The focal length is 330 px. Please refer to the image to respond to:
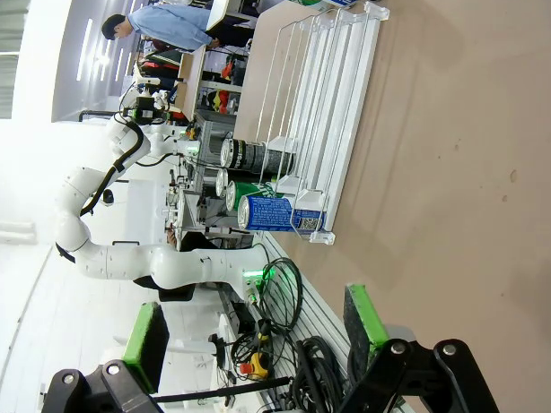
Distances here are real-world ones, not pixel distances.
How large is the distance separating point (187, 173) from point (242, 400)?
2.35 m

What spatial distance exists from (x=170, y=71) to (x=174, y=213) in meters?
1.97

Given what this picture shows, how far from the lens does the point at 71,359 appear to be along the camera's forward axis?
2.44 metres

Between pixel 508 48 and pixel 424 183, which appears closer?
pixel 508 48

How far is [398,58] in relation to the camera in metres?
0.39

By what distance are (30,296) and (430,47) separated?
403.8cm

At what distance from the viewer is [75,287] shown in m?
3.26

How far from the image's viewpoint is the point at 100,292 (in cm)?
335.3

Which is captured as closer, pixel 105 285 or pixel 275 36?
pixel 275 36

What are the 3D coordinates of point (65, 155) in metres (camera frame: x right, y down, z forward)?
(-2.623, -0.646, 3.469)

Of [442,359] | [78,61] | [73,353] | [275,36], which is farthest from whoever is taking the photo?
[78,61]

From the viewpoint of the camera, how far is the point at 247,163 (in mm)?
608

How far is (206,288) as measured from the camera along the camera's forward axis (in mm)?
4012

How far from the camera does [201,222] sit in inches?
137.02

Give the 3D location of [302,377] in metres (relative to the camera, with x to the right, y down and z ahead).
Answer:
(0.071, 0.449, 0.772)

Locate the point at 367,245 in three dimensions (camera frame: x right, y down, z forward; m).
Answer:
(0.127, 0.053, 0.437)

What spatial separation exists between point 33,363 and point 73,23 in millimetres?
4019

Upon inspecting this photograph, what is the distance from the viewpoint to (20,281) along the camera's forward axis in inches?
116.30

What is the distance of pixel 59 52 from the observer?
9.906 feet

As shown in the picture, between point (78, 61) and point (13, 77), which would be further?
point (78, 61)

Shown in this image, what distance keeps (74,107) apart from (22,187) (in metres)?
1.48

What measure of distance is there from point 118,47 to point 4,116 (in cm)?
309.5

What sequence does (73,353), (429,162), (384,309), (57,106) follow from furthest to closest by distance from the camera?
(57,106)
(73,353)
(384,309)
(429,162)
